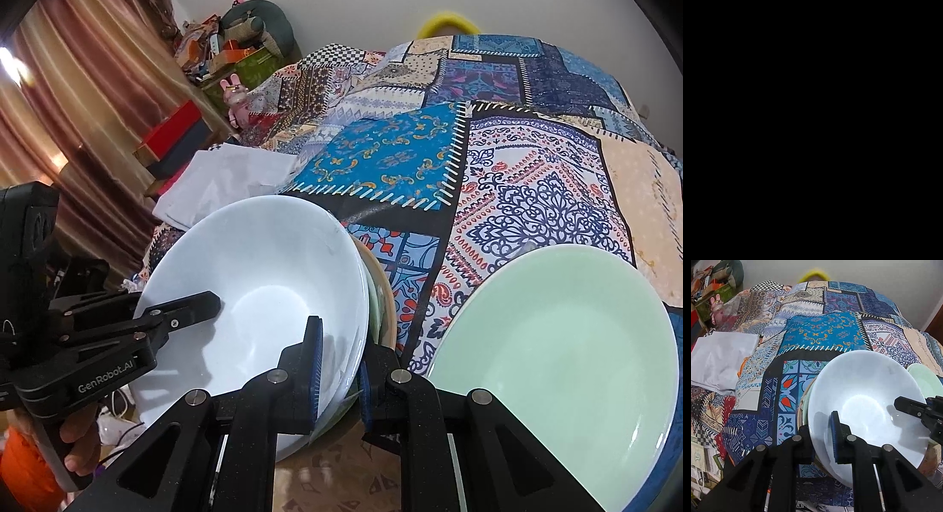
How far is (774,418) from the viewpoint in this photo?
0.16 m

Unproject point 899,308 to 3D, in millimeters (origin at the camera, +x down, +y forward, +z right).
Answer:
(-1233, 1229, 1281)

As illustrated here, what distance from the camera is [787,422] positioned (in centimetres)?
16.1

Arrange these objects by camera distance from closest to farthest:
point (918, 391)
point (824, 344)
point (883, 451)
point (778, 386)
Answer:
point (883, 451) < point (918, 391) < point (778, 386) < point (824, 344)

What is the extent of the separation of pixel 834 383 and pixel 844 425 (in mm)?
47

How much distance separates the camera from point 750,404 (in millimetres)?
175

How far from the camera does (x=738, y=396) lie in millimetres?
192

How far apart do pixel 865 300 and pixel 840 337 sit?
504mm

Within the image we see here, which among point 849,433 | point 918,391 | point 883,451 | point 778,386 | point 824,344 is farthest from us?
point 824,344

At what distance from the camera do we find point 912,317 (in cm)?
132.5

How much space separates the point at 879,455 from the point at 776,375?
0.619ft

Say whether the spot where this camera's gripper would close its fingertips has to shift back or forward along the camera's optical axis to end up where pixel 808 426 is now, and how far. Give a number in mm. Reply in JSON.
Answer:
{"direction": "back", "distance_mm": 47}

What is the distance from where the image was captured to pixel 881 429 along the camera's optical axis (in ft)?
0.43

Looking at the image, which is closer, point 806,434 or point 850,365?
point 806,434

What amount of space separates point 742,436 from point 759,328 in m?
0.49

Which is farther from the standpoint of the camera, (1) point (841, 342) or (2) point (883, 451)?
(1) point (841, 342)

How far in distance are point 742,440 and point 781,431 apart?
0.07 m

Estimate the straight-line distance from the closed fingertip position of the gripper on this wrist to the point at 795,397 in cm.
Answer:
6.6

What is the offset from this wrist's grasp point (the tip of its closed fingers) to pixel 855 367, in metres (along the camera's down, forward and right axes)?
(-0.056, 0.001, 0.035)

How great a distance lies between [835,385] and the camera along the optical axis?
0.12 m

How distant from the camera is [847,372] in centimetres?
13.0

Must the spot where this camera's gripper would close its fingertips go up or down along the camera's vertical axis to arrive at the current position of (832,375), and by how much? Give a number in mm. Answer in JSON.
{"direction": "up", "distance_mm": 45}

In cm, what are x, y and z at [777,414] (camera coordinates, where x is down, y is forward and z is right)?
(4.2, 16.7, -5.9)

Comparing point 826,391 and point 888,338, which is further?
point 888,338

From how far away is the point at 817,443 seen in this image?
0.265 feet

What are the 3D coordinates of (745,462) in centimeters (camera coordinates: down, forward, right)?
(4.6, 5.2, -4.5)

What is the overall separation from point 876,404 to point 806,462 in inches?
4.70
